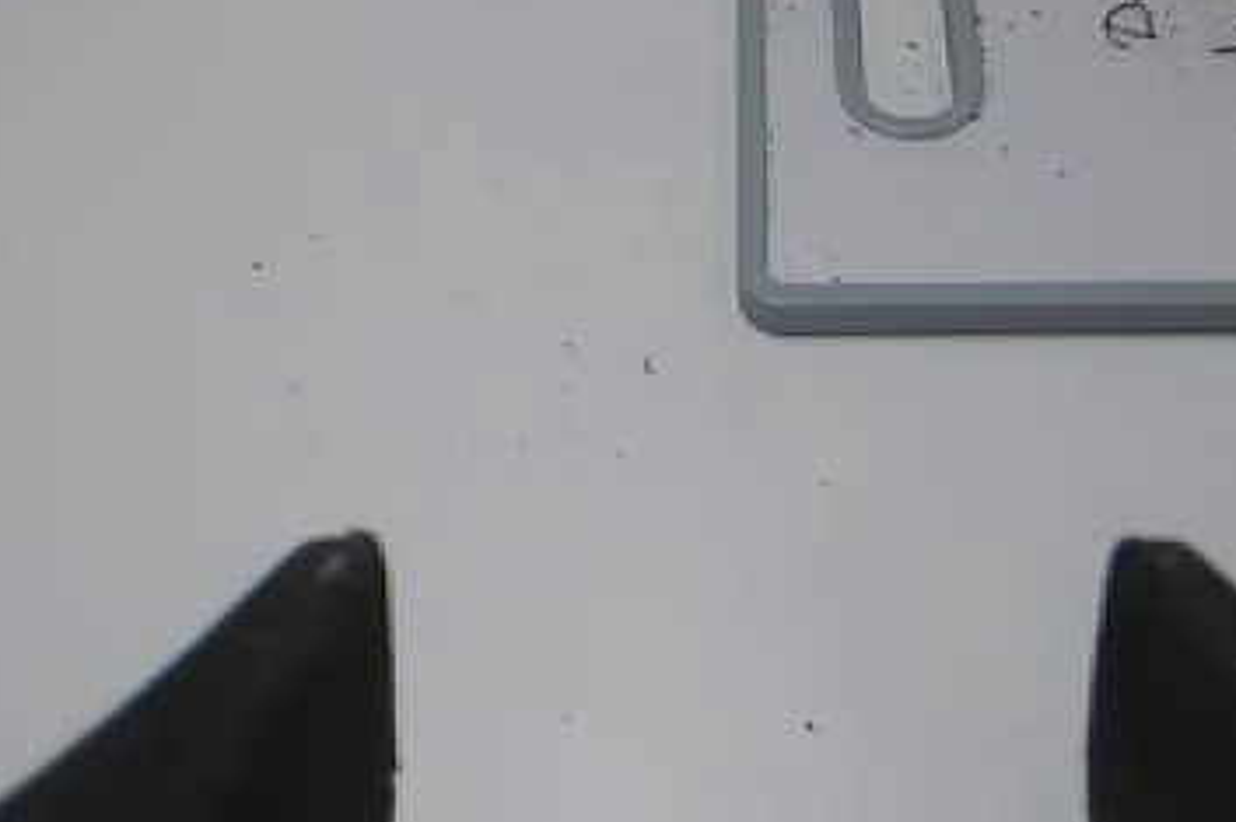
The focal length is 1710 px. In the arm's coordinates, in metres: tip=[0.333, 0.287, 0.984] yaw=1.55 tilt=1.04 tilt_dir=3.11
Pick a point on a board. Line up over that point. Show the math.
Board: at (982, 211)
Going straight down, the gripper lands: below the picture
Error right in the picture ≈ 0.069 m
Error up in the picture ≈ 0.222 m
Picture right, in the arm's axes = (cos(yaw), sin(yaw)) = (cos(1.55), sin(1.55)) = (0.021, 1.000)
Picture up, in the arm's axes = (-sin(yaw), cos(yaw)) = (-1.000, 0.021)
Move = error right · picture right + error up · picture up = 0.069 · (0.021, 1.000) + 0.222 · (-1.000, 0.021) = (-0.221, 0.074) m
Target = tip + move = (0.333, 0.287) + (-0.221, 0.074) = (0.112, 0.361) m
Distance to move = √((-0.221)² + 0.074²) = 0.233 m
Lined up before moving (within 0.02 m)? 0.233 ≥ 0.02, so no
